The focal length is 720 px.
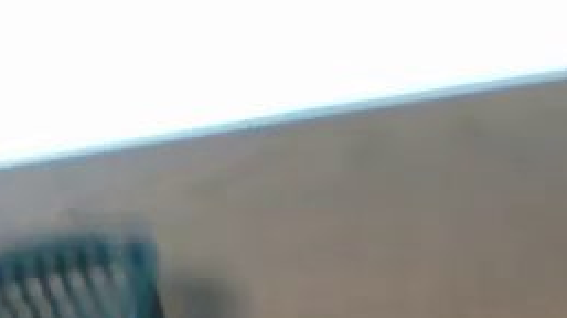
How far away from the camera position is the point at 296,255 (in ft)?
1.656

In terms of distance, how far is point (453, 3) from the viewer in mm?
622

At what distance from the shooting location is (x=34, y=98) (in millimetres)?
685

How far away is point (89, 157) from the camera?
27.63 inches

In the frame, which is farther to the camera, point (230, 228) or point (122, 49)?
point (122, 49)

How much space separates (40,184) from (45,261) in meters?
0.282

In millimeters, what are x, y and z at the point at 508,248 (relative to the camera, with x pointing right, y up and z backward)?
(149, -58, -457)

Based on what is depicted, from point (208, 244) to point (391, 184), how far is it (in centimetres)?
14.5

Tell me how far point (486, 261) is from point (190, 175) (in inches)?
11.07

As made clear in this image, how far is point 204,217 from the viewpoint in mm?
570

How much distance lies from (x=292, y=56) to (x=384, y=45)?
82mm

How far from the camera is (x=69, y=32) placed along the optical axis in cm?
65.0

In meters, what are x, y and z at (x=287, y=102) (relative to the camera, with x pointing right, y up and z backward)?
(0.007, 0.051, -0.679)

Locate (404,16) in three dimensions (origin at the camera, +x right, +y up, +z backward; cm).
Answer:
(10.7, 12.2, -63.0)

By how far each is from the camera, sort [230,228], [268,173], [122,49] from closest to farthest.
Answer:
[230,228] < [268,173] < [122,49]

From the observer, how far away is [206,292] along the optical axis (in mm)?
491

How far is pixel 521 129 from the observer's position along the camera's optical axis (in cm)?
58.1

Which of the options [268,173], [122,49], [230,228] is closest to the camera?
[230,228]

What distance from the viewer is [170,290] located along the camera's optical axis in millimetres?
502

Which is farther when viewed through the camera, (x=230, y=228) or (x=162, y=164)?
(x=162, y=164)

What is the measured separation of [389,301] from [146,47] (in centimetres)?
33.3

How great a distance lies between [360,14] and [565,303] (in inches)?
12.78
